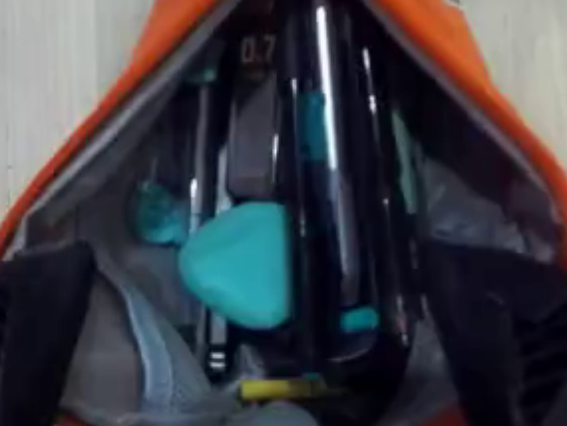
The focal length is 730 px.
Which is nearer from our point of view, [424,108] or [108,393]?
[108,393]

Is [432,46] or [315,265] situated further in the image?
[315,265]

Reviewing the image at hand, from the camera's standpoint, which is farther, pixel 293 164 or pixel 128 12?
pixel 128 12

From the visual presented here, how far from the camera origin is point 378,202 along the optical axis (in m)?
0.233

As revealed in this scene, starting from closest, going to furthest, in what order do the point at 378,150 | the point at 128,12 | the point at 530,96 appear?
1. the point at 378,150
2. the point at 530,96
3. the point at 128,12

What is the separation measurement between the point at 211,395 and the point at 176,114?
0.096 meters

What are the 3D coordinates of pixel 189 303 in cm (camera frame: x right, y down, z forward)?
(-3.2, 3.1, 24.7)

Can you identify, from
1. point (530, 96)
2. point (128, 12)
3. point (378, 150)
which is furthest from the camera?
point (128, 12)

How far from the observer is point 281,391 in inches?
9.40

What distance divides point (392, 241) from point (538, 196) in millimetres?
47

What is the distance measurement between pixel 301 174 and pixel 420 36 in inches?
2.30

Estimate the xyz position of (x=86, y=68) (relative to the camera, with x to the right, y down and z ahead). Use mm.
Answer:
(-79, -58, 287)

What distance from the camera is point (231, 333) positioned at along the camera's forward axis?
0.801 ft

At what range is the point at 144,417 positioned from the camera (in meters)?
0.225

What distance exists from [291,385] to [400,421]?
0.036 meters

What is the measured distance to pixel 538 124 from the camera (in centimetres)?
26.3

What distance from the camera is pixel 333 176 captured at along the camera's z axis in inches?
9.25

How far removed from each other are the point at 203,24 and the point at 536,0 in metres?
0.129

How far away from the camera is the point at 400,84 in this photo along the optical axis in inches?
9.48

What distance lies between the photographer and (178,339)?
236 mm

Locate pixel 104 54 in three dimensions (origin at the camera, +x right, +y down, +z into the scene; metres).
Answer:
(-0.072, -0.063, 0.287)

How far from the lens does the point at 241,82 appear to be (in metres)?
0.247
